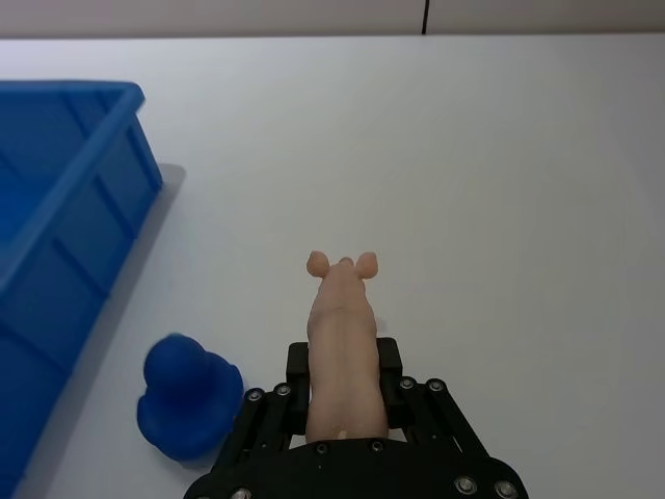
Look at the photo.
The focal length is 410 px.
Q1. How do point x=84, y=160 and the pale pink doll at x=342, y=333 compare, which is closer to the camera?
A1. That would be the pale pink doll at x=342, y=333.

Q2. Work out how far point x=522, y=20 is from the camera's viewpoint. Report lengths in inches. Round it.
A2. I'd estimate 17 inches.

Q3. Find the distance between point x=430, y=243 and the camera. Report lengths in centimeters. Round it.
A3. Close to 26 centimeters.

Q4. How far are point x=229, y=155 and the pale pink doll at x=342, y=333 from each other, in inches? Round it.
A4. About 9 inches, straight-line.

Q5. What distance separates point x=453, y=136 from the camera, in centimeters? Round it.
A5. It's 33 centimeters away.

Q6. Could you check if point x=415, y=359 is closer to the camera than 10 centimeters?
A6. no

